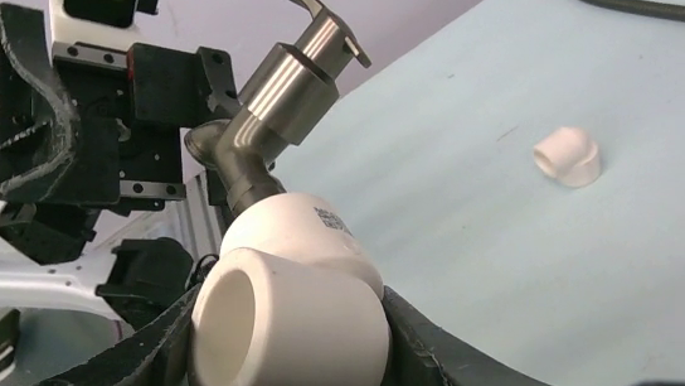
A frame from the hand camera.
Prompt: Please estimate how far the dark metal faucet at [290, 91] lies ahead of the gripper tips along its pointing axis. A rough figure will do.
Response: ~6 cm

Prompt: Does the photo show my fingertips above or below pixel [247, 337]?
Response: Above

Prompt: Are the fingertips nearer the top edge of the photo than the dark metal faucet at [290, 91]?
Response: Nope

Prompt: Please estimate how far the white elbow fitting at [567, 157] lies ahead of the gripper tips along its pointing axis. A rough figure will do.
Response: ~23 cm

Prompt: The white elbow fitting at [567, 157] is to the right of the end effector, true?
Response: Yep

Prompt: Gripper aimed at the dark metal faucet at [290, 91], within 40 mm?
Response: Yep

